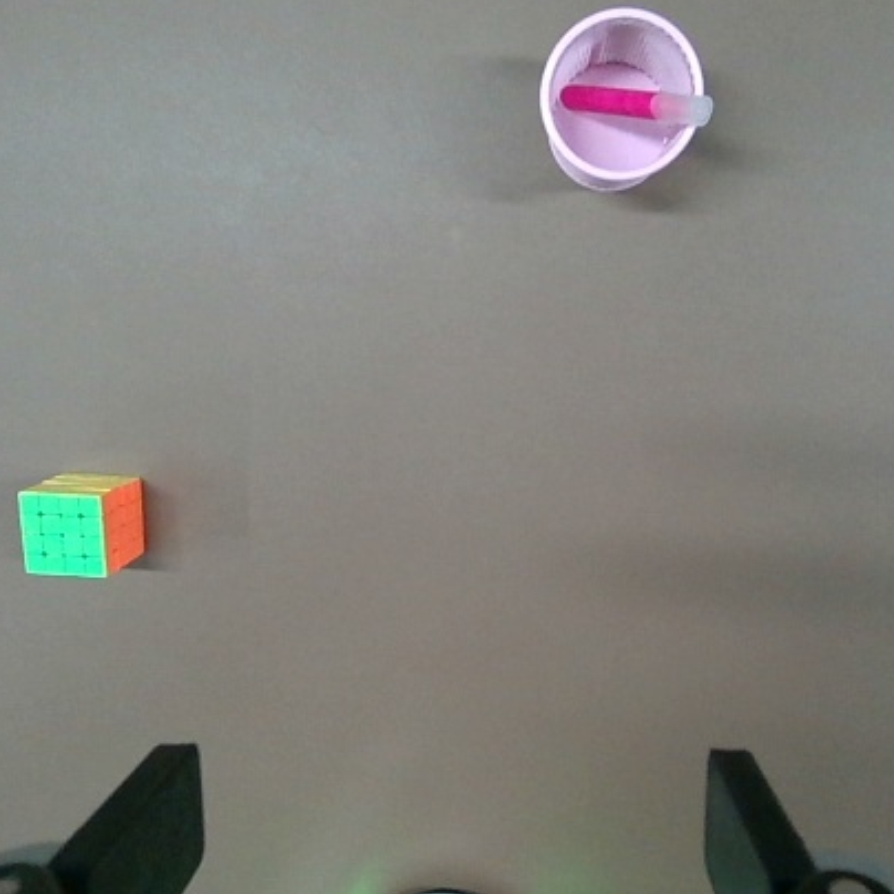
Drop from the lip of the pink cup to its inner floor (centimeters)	9.3 cm
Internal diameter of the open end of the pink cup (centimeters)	8.3 cm
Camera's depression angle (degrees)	77 deg
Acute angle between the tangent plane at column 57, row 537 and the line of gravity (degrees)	88 deg
